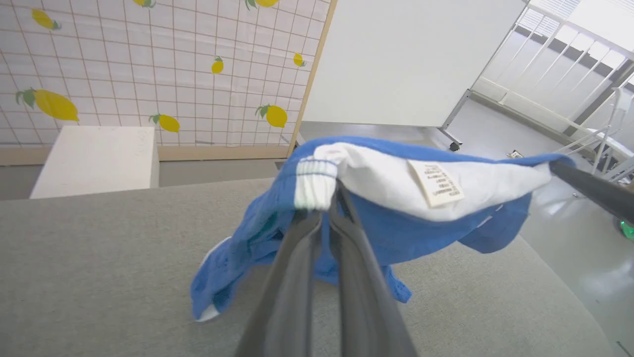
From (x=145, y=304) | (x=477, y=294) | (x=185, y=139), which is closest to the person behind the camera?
(x=145, y=304)

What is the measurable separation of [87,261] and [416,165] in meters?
0.316

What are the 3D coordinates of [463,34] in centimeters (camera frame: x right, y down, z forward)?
(73.3, -66.4, 117.0)

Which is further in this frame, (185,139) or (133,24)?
(185,139)

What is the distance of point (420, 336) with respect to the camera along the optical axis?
0.902 ft

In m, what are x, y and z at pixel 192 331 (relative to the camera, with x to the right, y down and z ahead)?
(-0.113, 0.149, 0.215)

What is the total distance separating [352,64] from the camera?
1.049 m

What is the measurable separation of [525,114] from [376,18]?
320.5 centimetres

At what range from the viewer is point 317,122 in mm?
1205

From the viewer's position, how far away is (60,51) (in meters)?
0.511

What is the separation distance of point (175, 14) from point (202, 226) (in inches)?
21.08

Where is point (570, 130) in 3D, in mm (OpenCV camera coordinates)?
(3106, -464, 2803)

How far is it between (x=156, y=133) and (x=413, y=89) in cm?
120.2

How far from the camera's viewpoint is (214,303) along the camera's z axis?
221mm

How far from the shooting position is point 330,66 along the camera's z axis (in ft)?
3.321

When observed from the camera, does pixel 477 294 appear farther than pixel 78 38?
No

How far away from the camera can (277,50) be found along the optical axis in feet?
2.309

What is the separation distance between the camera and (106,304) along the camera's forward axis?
0.689 feet

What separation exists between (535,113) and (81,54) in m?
4.116

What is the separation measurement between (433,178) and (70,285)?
0.319 m

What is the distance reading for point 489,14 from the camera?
114.1 centimetres

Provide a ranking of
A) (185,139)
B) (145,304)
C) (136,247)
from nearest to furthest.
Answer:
(145,304)
(136,247)
(185,139)

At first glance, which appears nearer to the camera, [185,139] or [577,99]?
[185,139]
